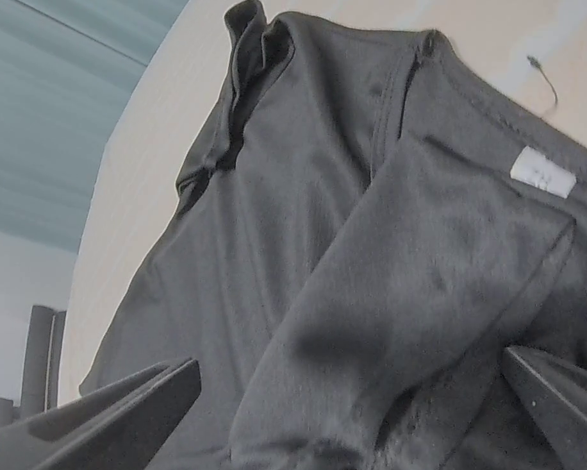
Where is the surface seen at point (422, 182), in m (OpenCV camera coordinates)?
(0.044, -0.018, 0.107)

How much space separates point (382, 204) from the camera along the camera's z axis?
115 mm

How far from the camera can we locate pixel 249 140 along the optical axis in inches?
8.89

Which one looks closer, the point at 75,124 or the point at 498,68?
the point at 498,68

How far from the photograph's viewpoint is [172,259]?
286 millimetres

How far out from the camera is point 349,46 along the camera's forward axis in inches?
6.47

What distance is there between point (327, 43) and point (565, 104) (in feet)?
0.441

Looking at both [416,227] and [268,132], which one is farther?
[268,132]

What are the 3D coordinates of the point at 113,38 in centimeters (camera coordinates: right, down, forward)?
(-84.7, -85.5, 126.9)

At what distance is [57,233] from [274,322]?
8.598 feet

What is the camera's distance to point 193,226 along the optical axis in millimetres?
269

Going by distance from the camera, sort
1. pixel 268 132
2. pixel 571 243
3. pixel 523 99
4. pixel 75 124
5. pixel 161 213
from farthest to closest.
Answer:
pixel 75 124 → pixel 161 213 → pixel 268 132 → pixel 523 99 → pixel 571 243

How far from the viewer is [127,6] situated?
117.4 centimetres

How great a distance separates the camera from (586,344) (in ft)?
0.209

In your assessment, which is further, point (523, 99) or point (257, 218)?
point (257, 218)

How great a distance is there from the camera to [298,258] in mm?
151

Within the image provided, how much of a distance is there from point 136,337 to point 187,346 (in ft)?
0.413

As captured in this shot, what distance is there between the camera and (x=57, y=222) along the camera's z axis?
2.071 meters

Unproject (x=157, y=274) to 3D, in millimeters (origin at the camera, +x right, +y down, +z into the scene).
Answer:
(-127, 38, 305)

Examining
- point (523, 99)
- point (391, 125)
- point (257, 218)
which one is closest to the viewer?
point (523, 99)

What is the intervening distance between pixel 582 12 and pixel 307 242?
14.8 cm

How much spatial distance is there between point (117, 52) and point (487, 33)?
1697 millimetres

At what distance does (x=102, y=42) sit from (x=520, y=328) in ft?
5.775
